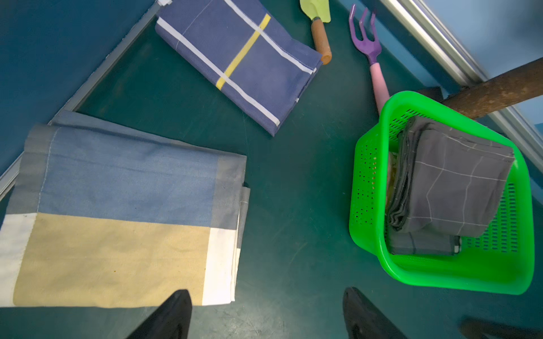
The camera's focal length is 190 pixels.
Operator: Let me know the depth of the point at 306,219.
Robot: About 31 centimetres from the camera.
Operator: Which is nearer in depth, the bright green perforated plastic basket at pixel 440,282 or the point at 452,172?
Robot: The bright green perforated plastic basket at pixel 440,282 is nearer the lens.
Operator: What depth does the camera see the point at 89,181 at?
Robot: Somewhere near 22 centimetres.
Operator: Which is closer to the camera if you compare the point at 483,293 and the point at 139,89?
Robot: The point at 139,89, by the look of it.
Operator: How far does the dark green table mat at pixel 293,205 lie from the point of view of this shot?
Robot: Its depth is about 31 centimetres.
